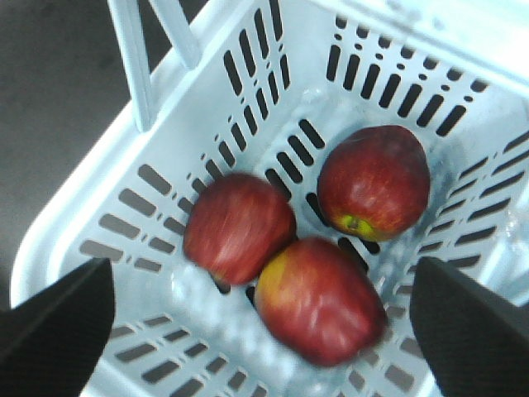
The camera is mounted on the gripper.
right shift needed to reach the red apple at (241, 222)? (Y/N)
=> N
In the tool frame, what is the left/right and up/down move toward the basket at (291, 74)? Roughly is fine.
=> right by 2 cm / up by 4 cm
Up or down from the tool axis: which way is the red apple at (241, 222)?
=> down
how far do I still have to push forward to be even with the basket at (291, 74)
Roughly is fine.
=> 22 cm
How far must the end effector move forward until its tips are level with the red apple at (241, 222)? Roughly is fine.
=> 14 cm
